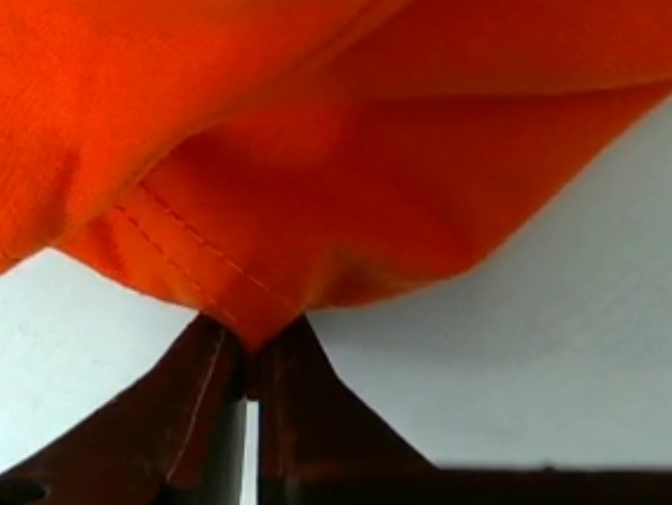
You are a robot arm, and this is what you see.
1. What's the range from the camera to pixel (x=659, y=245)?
Roughly 12.5 cm from the viewpoint.
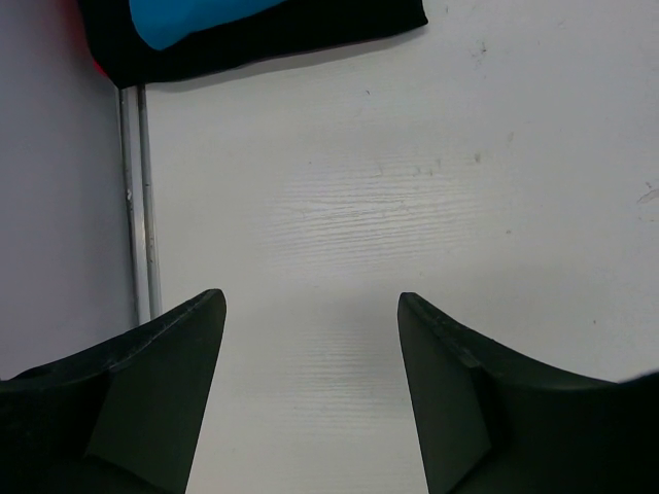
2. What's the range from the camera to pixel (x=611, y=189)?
Roughly 30.1 cm from the viewpoint.
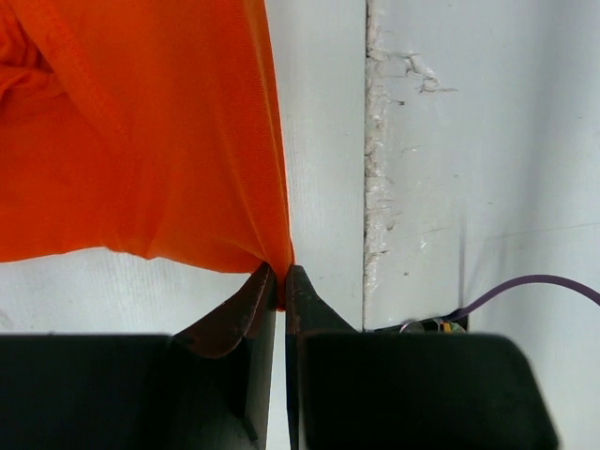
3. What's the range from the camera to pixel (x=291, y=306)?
Roughly 10.5 cm from the viewpoint.
